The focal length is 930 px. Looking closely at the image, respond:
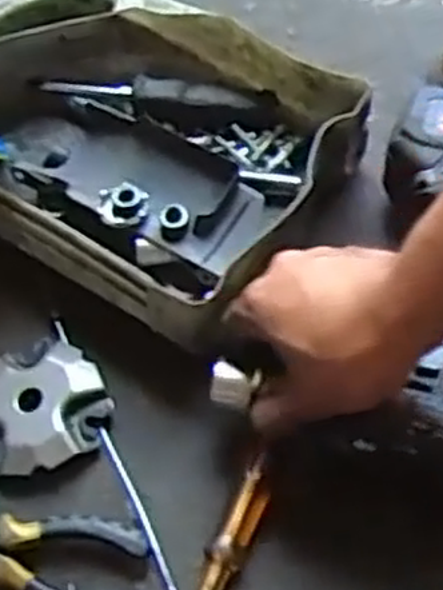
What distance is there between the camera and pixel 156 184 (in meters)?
0.617

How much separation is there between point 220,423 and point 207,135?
221 millimetres

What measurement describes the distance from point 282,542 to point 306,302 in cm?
14.9

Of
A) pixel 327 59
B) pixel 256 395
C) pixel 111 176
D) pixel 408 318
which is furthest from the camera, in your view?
pixel 327 59

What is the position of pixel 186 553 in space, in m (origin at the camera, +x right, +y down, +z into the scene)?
(-0.020, 0.145, 0.541)

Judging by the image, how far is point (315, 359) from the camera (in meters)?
0.457

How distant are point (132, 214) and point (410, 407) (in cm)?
22.5

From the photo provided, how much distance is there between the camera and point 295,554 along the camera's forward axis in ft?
1.734

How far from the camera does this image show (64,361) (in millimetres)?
584

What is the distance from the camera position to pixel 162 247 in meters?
0.613

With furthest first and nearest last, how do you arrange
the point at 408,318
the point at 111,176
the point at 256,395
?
the point at 111,176
the point at 256,395
the point at 408,318

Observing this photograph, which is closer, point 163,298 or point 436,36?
point 163,298

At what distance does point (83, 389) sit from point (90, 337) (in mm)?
37

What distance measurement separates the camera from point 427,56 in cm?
71.6

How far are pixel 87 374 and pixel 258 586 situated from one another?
161 millimetres

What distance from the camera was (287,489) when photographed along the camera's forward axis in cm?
53.4

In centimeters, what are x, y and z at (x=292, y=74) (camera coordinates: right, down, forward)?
(5.0, -15.6, 64.2)

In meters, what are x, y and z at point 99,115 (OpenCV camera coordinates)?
(-0.091, -0.133, 0.678)

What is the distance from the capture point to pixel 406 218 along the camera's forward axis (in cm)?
65.1

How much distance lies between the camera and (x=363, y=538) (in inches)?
20.85

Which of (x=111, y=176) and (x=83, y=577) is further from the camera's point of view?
(x=111, y=176)

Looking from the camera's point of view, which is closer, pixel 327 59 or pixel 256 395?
pixel 256 395

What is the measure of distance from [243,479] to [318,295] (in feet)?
0.481
